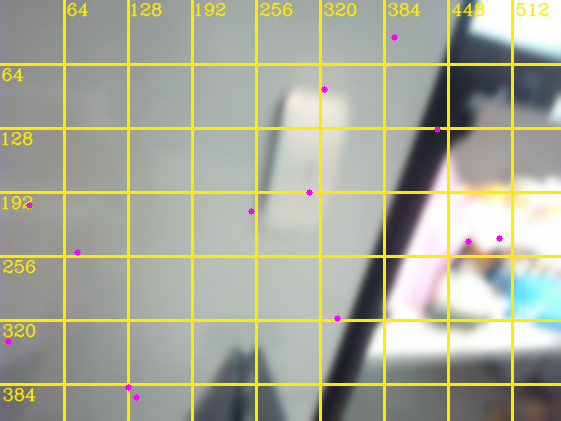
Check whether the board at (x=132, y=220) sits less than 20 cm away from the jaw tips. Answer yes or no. No.
